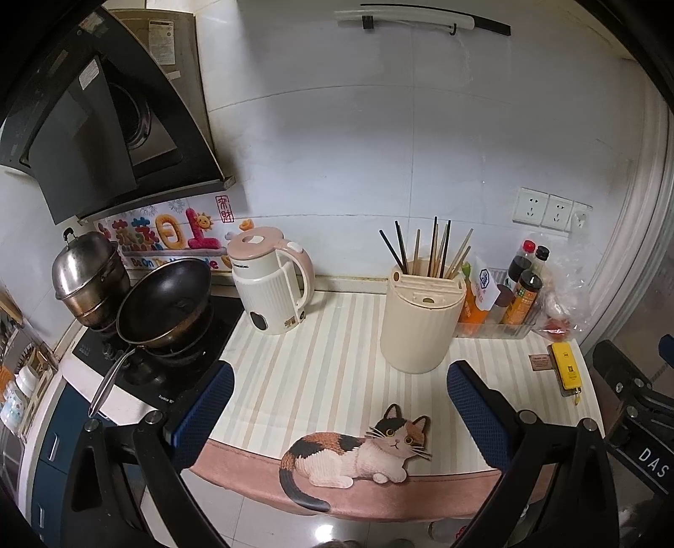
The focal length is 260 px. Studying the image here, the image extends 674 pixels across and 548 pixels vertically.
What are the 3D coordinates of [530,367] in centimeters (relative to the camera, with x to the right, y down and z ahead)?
(44.7, 18.9, 46.4)

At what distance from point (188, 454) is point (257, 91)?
580 mm

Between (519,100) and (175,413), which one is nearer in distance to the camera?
(175,413)

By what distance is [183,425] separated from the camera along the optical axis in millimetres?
70

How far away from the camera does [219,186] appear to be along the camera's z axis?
465 millimetres

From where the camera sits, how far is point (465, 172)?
46.1 centimetres

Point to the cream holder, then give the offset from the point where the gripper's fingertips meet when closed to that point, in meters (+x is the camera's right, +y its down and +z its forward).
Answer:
(421, 325), offset (0.134, 0.028, 0.272)

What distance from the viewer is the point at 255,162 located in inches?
19.92

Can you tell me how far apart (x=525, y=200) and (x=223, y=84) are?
72.5 cm

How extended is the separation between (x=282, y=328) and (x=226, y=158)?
42.7 centimetres

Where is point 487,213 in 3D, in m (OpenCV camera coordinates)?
(0.339, -0.169, 0.508)

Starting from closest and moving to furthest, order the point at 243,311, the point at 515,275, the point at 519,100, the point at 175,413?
the point at 175,413
the point at 519,100
the point at 515,275
the point at 243,311

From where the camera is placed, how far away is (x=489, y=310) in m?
0.477

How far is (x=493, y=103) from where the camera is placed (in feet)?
1.140

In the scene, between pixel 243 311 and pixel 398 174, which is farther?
pixel 243 311

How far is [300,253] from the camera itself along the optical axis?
49.6 cm

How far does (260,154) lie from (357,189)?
9.02 inches

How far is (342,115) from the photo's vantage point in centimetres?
42.5
